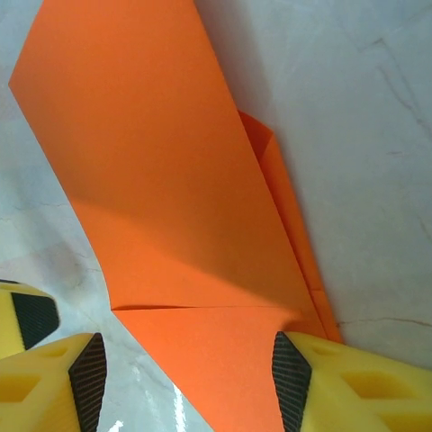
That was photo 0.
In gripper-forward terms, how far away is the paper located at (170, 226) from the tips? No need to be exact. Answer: About 3 cm.
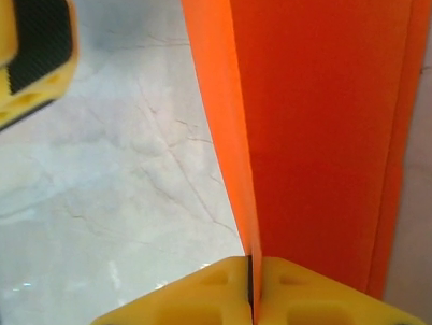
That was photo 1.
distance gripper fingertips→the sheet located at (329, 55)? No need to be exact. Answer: Around 5 cm, I'd say.
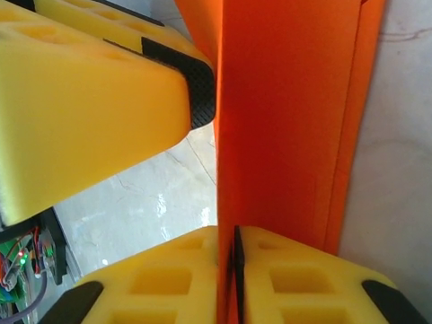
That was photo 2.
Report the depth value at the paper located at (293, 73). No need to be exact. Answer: Approximately 7 cm.
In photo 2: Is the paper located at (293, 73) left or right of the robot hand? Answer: The paper located at (293, 73)? right.
